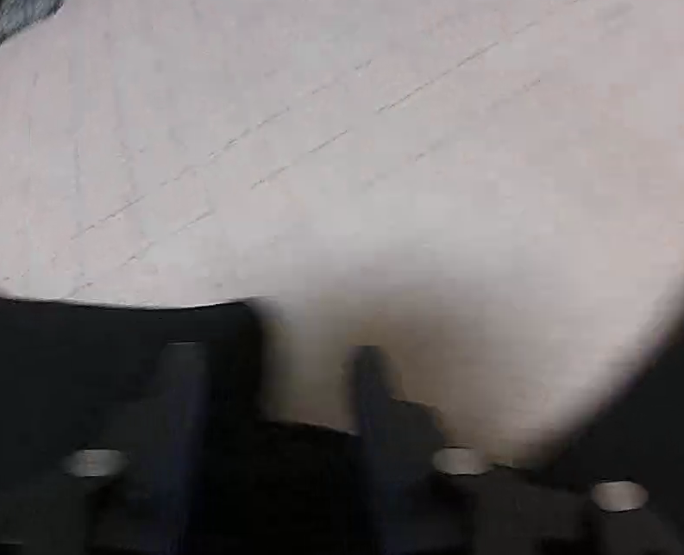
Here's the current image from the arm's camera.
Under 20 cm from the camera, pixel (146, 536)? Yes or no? Yes
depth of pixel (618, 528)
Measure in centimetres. 6.8 cm
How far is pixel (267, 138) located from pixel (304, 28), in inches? 3.6 in
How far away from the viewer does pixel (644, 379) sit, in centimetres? 14.4 cm
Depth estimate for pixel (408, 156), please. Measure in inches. 8.4 in
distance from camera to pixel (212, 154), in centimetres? 24.2 cm
